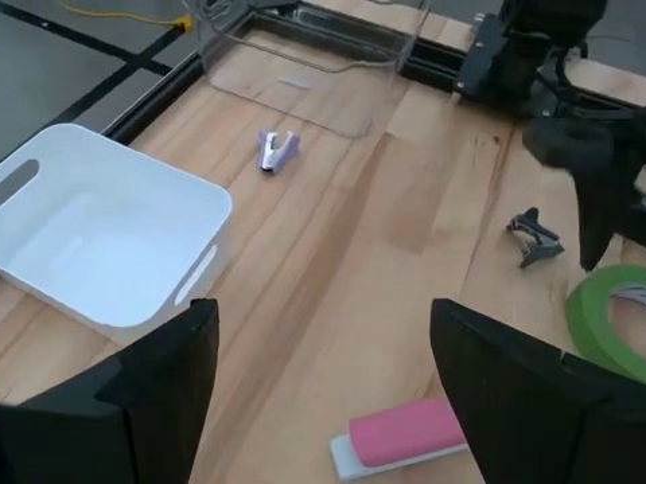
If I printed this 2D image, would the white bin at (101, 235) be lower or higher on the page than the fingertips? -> higher
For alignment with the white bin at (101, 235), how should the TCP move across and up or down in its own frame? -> left by 19.1 centimeters, then down by 7.8 centimeters
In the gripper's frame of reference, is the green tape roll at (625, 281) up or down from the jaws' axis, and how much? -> down by 11.1 centimeters
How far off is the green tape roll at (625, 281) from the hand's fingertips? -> 41.5 centimeters
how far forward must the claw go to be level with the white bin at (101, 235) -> 29.9 centimeters
